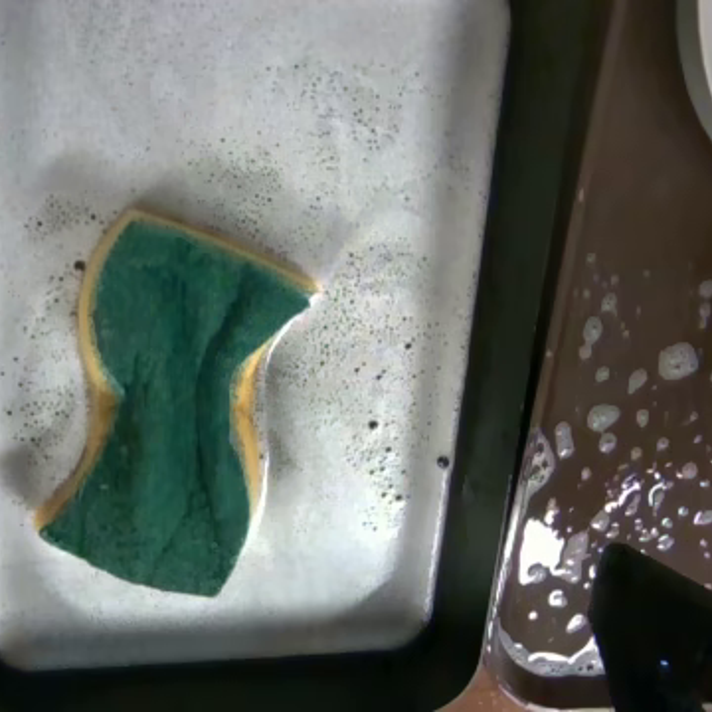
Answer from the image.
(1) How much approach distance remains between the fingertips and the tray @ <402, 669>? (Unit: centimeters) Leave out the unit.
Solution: 11.9
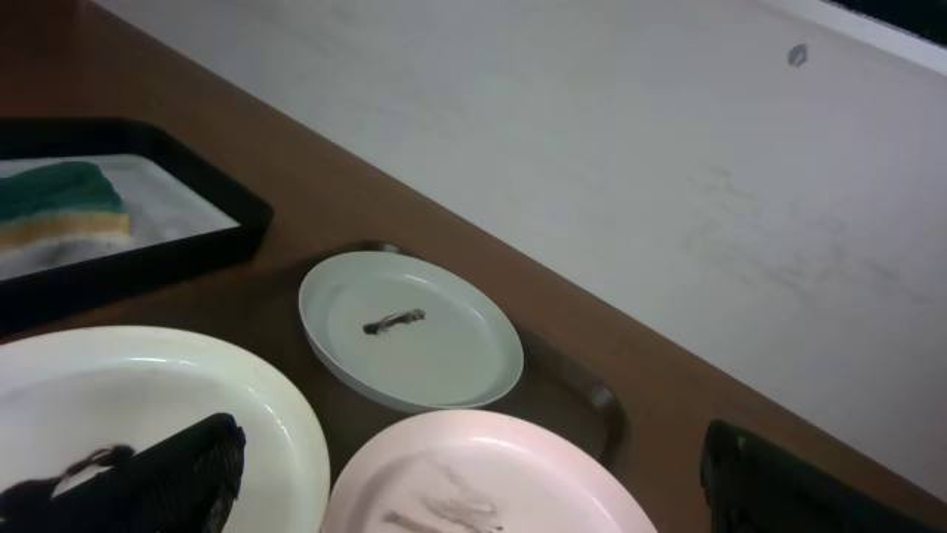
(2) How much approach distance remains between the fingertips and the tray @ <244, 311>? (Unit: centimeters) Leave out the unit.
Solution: 23.0
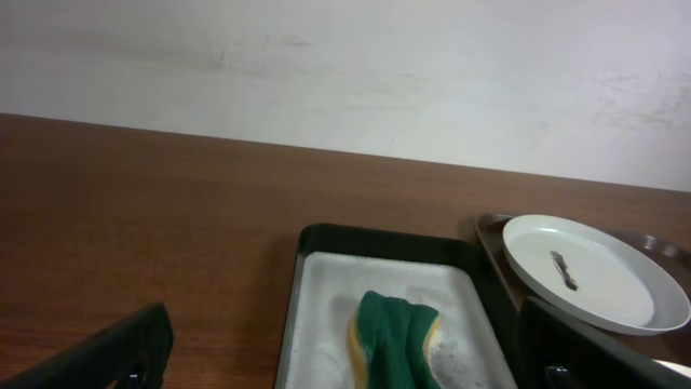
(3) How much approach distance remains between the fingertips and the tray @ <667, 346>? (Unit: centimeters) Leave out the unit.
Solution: 16.7
